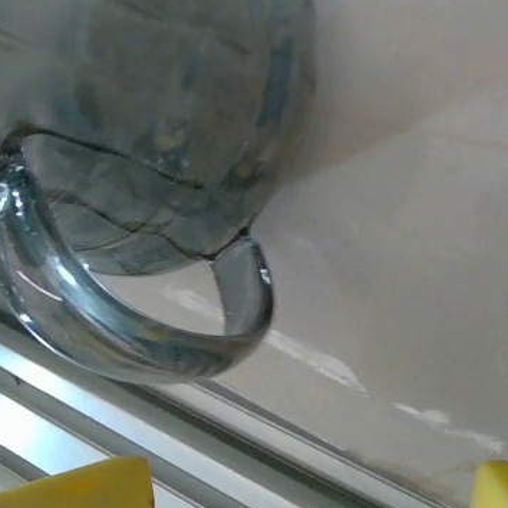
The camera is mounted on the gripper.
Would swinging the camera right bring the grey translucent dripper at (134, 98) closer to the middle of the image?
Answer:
No.
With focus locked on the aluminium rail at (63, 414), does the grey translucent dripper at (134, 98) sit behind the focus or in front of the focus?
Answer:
In front of the focus.
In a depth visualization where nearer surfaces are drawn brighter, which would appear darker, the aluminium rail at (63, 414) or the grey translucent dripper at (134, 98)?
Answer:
The aluminium rail.
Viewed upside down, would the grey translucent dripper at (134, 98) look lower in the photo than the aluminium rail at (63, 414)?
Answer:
Yes.
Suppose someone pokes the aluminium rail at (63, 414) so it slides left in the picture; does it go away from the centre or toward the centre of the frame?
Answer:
Away from the centre.
